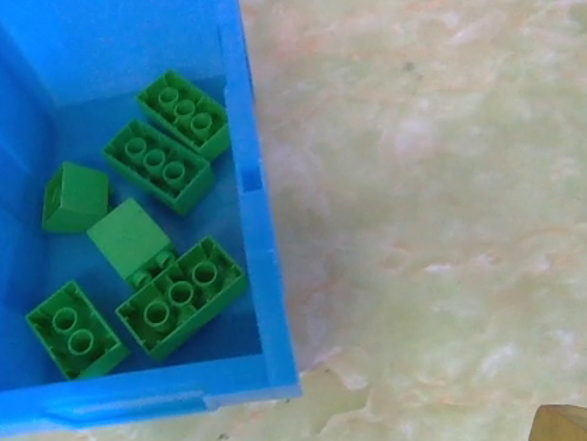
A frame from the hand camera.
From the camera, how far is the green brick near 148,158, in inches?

The distance between the lens and the green brick near 148,158 is 12.8 inches.

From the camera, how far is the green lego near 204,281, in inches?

The distance between the lens and the green lego near 204,281 is 11.7 inches.

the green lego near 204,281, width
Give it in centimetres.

From the image, the width of the green lego near 204,281 is estimated at 3.5 centimetres.

